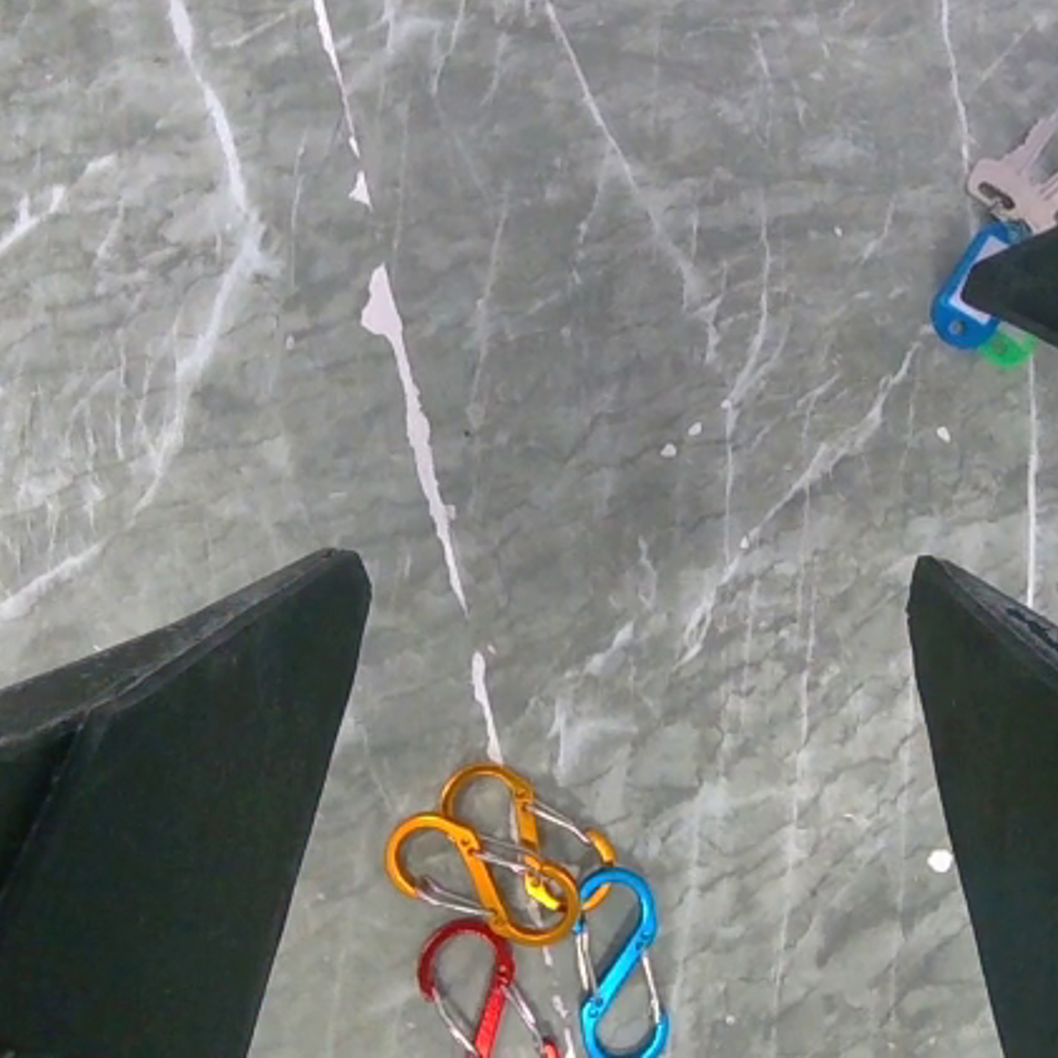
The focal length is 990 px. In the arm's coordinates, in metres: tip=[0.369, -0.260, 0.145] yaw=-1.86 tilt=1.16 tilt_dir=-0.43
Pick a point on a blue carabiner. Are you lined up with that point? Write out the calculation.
Blue carabiner: at (606, 988)
Going straight down, the gripper lands at: (542, 651)
Gap right in the image ~ 0.019 m
Gap up in the image ~ -0.085 m
Image right, in the arm's axes = (cos(yaw), sin(yaw)) = (cos(-1.86), sin(-1.86)) = (-0.285, -0.958)
Image up, in the arm's axes = (-sin(yaw), cos(yaw)) = (0.958, -0.285)
Move = gap right * image right + gap up * image up = 0.019 * (-0.285, -0.958) + (-0.085) * (0.958, -0.285) = (-0.087, 0.006) m
Target = tip + move = (0.369, -0.260) + (-0.087, 0.006) = (0.282, -0.254) m
Distance to move = sqrt((-0.087)**2 + 0.006**2) = 0.087 m
Lined up (within 0.02 m)? 0.087 >= 0.02, so no
